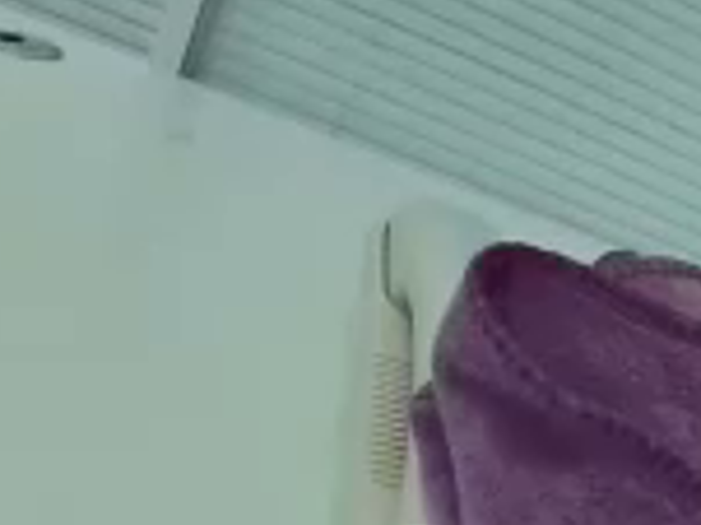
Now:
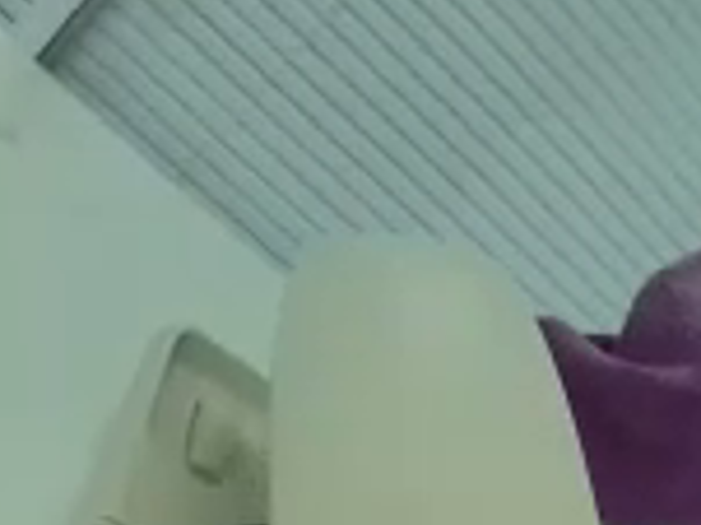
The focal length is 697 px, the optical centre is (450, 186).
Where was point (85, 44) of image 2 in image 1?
[215, 46]
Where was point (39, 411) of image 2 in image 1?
[300, 343]
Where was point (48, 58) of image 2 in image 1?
[189, 69]
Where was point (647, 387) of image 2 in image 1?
moved
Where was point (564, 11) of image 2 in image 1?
out of view
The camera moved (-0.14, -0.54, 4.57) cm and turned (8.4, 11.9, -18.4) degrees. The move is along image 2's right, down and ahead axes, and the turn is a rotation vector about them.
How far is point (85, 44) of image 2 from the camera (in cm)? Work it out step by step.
Same point in image 1: (215, 46)
Lens distortion: too large to triangulate
Estimated depth ≈ 55.5 cm
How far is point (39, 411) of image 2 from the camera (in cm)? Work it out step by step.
Same point in image 1: (300, 343)
Lens distortion: too large to triangulate
Estimated depth ≈ 25.0 cm
